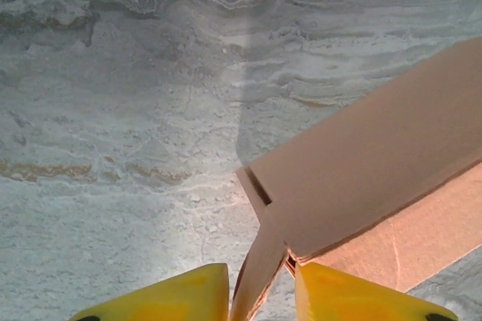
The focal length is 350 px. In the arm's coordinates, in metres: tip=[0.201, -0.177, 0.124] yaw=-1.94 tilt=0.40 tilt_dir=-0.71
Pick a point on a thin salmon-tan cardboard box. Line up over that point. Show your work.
Thin salmon-tan cardboard box: at (387, 221)
Where the gripper would land: (234, 197)
Offset right in the picture ≈ 0.038 m
Offset up in the picture ≈ 0.014 m, ignoring height (the point only appears below the landing spot because of the viewpoint)
Picture right, in the arm's axes = (cos(yaw), sin(yaw)) = (cos(-1.94), sin(-1.94)) = (-0.361, -0.933)
Picture up, in the arm's axes = (-sin(yaw), cos(yaw)) = (0.933, -0.361)
Move = offset right · picture right + offset up · picture up = 0.038 · (-0.361, -0.933) + 0.014 · (0.933, -0.361) = (-0.001, -0.041) m
Target = tip + move = (0.201, -0.177) + (-0.001, -0.041) = (0.200, -0.218) m
Distance to move = √((-0.001)² + (-0.041)²) = 0.041 m
Lined up before the move (within 0.02 m)? 0.041 ≥ 0.02, so no
